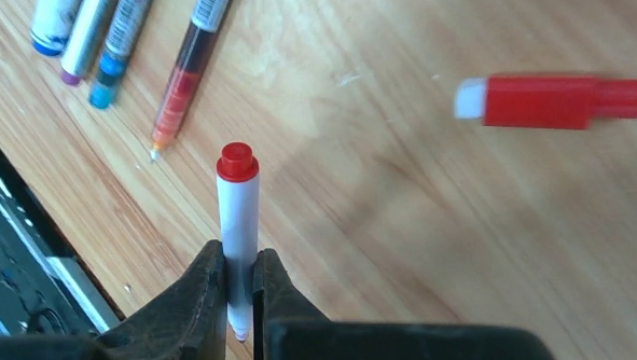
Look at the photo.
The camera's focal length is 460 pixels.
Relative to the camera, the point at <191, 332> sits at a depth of 0.076 m.
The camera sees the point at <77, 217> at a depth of 0.237 m.
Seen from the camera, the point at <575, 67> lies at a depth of 0.125 m.
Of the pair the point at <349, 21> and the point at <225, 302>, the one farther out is the point at <349, 21>.
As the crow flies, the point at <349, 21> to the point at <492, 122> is 0.052 m.
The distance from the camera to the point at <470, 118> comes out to 0.139 m.
